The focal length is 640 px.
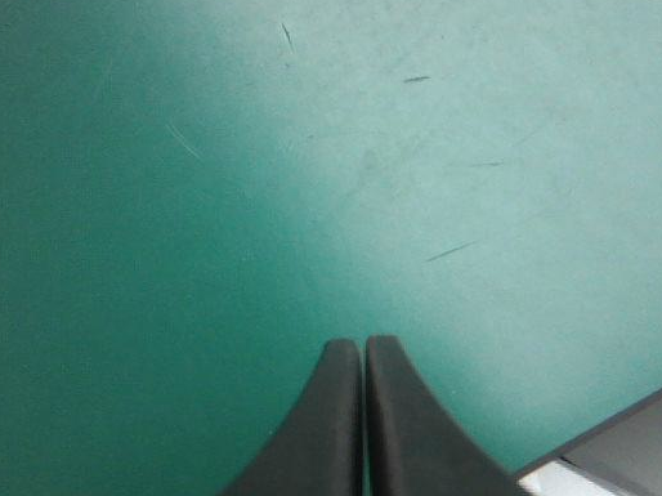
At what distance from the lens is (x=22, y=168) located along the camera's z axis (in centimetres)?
23.5

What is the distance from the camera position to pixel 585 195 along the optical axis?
0.669ft

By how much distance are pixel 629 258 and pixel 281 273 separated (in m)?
0.112

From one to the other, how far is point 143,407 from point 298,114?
0.365ft

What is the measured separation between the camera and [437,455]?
0.079 metres

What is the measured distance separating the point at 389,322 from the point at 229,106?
95 mm

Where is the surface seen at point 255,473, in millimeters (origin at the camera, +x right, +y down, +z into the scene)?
(-9, 26, 77)

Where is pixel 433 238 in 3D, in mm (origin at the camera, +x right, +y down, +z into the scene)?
(34, -3, 209)

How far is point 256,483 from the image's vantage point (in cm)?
7.5

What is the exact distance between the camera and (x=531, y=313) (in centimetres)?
20.1

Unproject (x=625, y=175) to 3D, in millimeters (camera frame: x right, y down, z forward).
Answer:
(95, -23, 203)

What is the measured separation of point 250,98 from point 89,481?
5.41 inches

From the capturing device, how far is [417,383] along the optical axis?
9.7 centimetres

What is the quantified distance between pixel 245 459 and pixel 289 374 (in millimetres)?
29

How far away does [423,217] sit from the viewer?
0.211 m

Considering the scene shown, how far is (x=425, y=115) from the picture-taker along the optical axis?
0.216m

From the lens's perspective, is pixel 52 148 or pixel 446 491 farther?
pixel 52 148

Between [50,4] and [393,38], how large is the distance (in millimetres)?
132

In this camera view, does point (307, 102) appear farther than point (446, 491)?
Yes

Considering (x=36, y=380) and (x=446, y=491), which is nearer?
(x=446, y=491)

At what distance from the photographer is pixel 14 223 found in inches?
9.10
